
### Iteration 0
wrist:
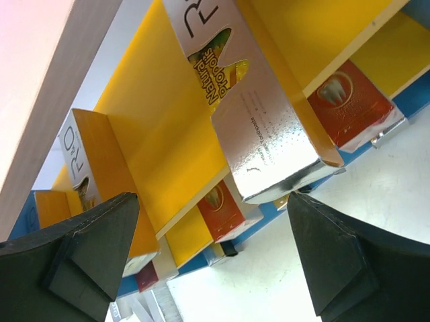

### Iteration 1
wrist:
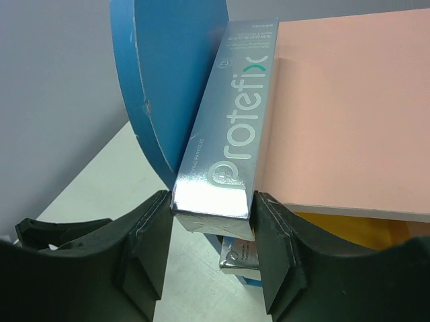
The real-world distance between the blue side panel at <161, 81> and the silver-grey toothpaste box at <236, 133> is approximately 2.0 in.
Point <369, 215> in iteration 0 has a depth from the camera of 14.7 in.
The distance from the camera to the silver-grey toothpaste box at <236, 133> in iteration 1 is 6.0 in.
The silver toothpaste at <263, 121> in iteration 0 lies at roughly 5.5 in from the camera.
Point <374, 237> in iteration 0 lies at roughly 3.2 in from the camera.
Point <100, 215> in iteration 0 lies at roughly 4.2 in from the camera.
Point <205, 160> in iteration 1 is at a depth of 5.8 in.
